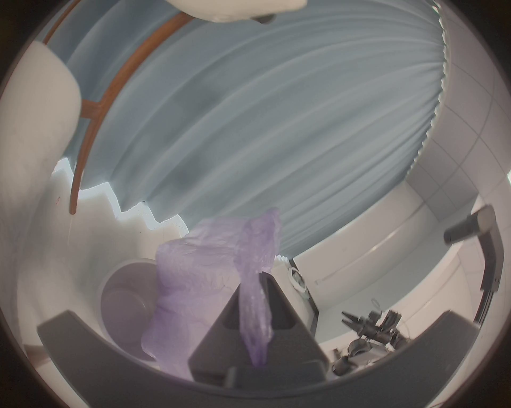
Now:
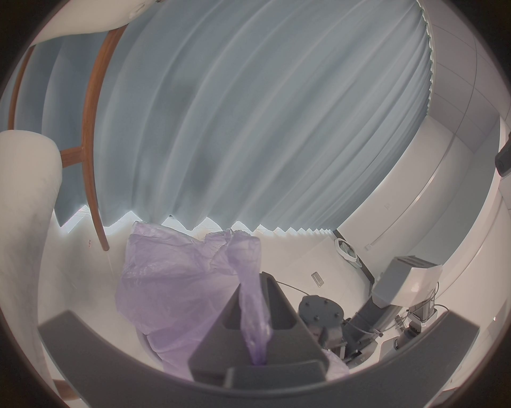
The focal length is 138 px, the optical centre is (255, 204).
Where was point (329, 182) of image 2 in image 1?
[298, 215]
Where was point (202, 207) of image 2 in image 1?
[178, 204]
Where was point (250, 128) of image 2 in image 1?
[248, 150]
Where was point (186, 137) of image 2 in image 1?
[192, 137]
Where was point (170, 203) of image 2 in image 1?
[149, 189]
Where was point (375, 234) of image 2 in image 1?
[327, 271]
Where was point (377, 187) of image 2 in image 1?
[339, 231]
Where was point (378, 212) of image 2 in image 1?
[334, 252]
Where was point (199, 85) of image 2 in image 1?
[224, 98]
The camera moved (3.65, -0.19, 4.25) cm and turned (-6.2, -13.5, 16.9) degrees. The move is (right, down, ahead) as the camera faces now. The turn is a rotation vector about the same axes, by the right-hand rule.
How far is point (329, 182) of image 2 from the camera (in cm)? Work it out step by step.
Same point in image 1: (298, 215)
Lens distortion: too large to triangulate
Estimated depth ~ 94.5 cm
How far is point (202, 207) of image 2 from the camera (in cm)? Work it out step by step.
Same point in image 1: (178, 204)
Lens distortion: too large to triangulate
Estimated depth ~ 55.2 cm
